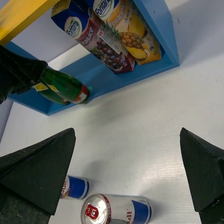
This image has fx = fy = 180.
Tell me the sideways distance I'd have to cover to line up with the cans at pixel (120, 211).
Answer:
left by 1.3 cm
